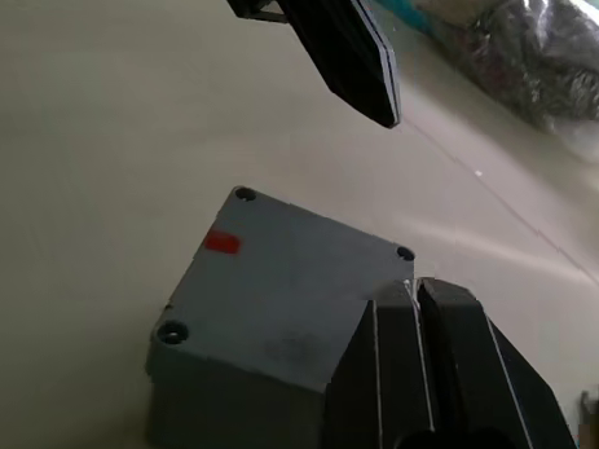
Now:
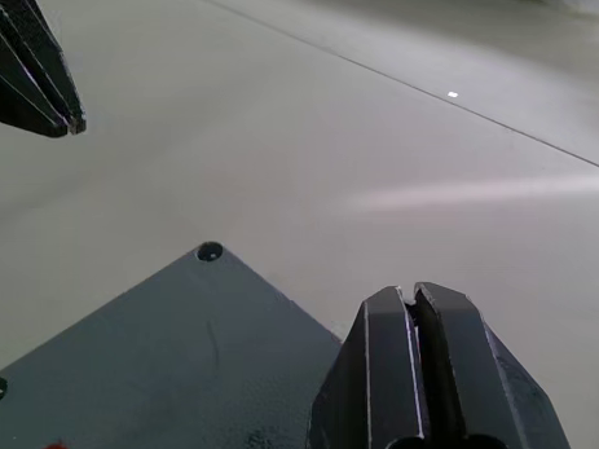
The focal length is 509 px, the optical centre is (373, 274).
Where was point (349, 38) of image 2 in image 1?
[405, 100]
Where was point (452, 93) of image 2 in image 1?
[478, 172]
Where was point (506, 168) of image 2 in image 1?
[513, 240]
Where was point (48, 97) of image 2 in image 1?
moved
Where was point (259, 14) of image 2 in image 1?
hidden
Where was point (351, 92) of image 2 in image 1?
[405, 142]
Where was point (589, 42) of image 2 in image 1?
[573, 175]
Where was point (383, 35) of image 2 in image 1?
[430, 109]
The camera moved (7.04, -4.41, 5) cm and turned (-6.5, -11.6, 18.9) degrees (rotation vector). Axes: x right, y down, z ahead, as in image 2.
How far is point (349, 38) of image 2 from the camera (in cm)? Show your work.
Same point in image 1: (405, 100)
Lens distortion: small
With the camera's turn undone = (405, 100) rotated by (6.5, 11.6, -18.9) degrees = (440, 10)
Disparity in x = 440 - 349 = 91 px
Pixels from centre = 440 - 373 = 67 px
Depth = (focal length * move right - pixels from centre * move ahead) / disparity = (509 * 7.04 - 67 * 5) / 91 = (3583.36 - 335) / 91 = 3248.36 / 91 = 35.7 cm
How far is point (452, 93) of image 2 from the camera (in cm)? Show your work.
Same point in image 1: (478, 172)
Lens distortion: small
With the camera's turn undone = (478, 172) rotated by (6.5, 11.6, -18.9) degrees = (542, 54)
Disparity in x = 542 - 452 = 90 px
Pixels from centre = 542 - 373 = 169 px
Depth = (focal length * move right - pixels from centre * move ahead) / disparity = (509 * 7.04 - 169 * 5) / 90 = (3583.36 - 845) / 90 = 2738.36 / 90 = 30.4 cm
